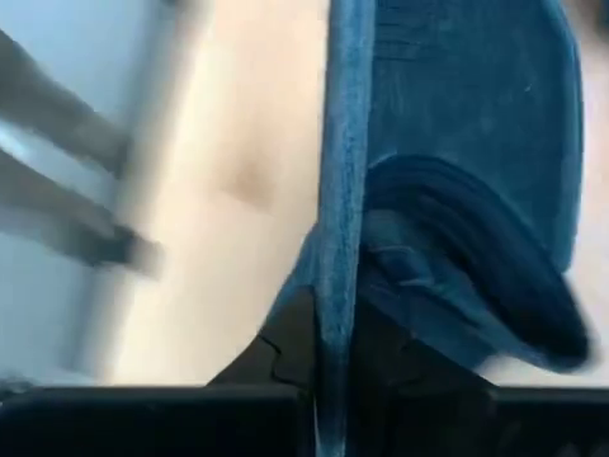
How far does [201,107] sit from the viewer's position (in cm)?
29.3

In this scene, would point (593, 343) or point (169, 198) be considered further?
point (169, 198)

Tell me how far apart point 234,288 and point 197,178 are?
0.082m

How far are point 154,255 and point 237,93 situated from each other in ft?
0.423

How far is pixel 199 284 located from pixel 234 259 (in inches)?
1.15

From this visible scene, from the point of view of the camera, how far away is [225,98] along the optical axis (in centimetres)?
29.0

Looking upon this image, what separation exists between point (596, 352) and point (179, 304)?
0.804ft

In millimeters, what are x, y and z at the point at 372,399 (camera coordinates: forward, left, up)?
(67, -11, -28)

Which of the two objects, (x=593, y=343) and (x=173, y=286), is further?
(x=173, y=286)

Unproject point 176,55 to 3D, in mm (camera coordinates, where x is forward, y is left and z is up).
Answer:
(303, 96, 130)

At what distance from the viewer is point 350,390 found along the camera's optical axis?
3.09 inches

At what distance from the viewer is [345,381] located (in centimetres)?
7.9

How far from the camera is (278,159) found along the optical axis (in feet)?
0.905

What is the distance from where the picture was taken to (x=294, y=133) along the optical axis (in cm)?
27.6

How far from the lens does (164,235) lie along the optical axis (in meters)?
0.282

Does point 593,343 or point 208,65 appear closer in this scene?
point 593,343

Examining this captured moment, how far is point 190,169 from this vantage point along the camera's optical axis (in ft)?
0.940
